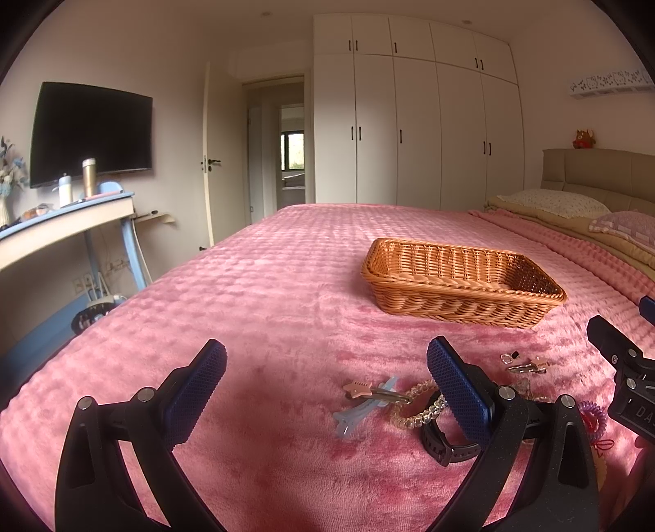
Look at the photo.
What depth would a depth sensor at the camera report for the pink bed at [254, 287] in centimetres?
39.0 centimeters

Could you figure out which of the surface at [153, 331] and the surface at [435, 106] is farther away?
The surface at [435, 106]

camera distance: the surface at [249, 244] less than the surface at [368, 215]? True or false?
True

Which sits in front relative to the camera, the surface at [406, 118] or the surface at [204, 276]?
The surface at [204, 276]

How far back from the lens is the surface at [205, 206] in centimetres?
207.8 centimeters

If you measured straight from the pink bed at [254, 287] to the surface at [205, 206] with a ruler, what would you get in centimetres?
206.3 centimeters

